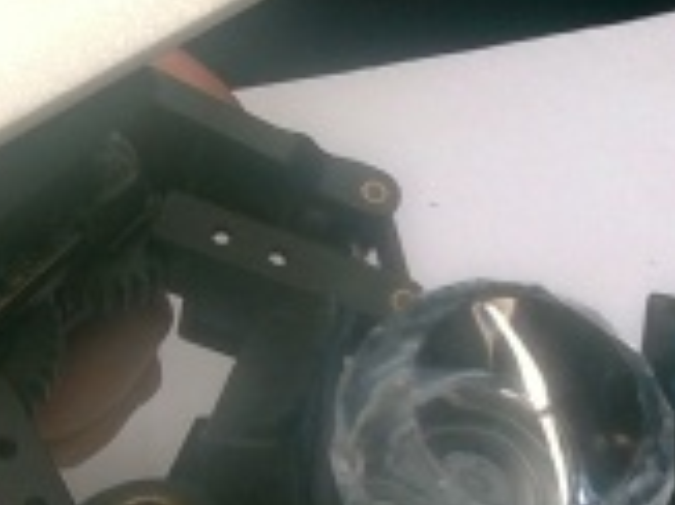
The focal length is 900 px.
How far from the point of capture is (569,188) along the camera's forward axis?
1.303 ft

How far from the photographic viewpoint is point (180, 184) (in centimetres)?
16.1

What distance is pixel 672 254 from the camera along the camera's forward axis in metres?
0.358

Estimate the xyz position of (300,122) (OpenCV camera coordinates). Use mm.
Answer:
(-17, -62, 450)

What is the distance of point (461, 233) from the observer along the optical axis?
374mm

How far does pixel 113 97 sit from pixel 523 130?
316mm

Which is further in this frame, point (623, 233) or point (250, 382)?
point (623, 233)

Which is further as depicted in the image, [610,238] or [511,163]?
[511,163]

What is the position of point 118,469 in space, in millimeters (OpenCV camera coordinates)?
(-69, 69, 288)

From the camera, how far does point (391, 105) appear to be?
459mm

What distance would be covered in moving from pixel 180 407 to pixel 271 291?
16.1cm

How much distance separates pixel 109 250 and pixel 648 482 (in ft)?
0.331

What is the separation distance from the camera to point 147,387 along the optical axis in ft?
0.645

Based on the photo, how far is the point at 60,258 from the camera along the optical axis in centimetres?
14.1

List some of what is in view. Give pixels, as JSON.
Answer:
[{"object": "glass ball", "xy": [499, 449]}]

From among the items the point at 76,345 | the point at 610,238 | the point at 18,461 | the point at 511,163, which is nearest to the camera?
the point at 18,461

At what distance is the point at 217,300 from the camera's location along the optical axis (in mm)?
166

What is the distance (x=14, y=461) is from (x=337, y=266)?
2.40 inches
